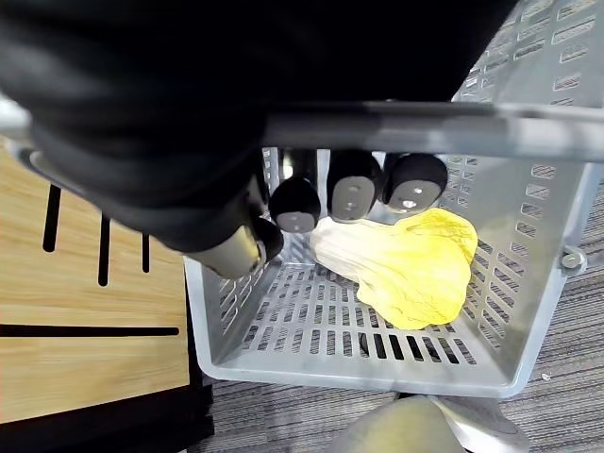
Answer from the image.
The surface at (580, 74) or the surface at (416, 142), farther from camera?
Answer: the surface at (580, 74)
Depth reading at the handle seen at (424, 127)?
Answer: about 0.068 metres
Give the 3D distance separating the handle seen at (424, 127) and the surface at (580, 74).
Answer: about 0.192 metres
The surface at (406, 127) is how far from the camera?
Answer: about 0.068 metres
what is distance of the surface at (467, 104) to the camera
Answer: about 0.068 metres
